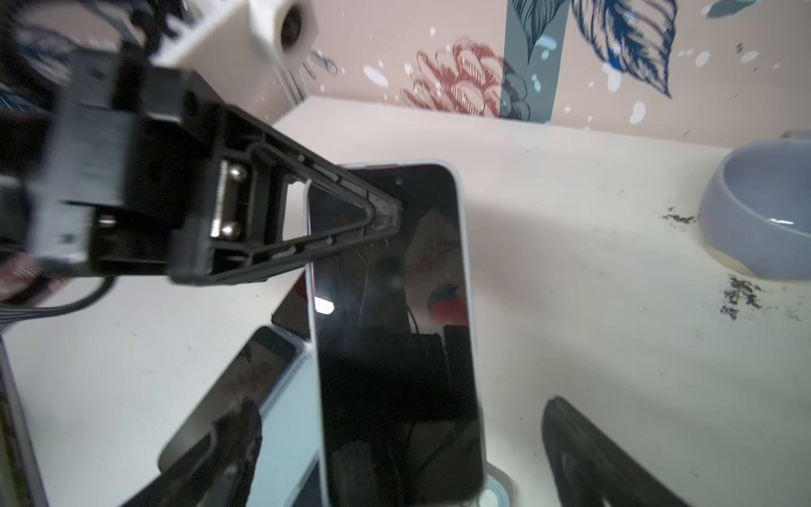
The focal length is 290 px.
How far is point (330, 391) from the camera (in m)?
0.127
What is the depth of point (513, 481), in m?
0.216
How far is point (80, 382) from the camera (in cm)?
35.5
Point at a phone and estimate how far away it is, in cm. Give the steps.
Pixel: (390, 291)
Edges: (313, 341), (471, 330)
Apparent span = √((471 − 313)² + (341 − 330)²) = 158 px
Real span ≈ 7.2 cm
Depth = focal length × real span / apparent span = 290 × 7.2 / 158 = 13.2 cm
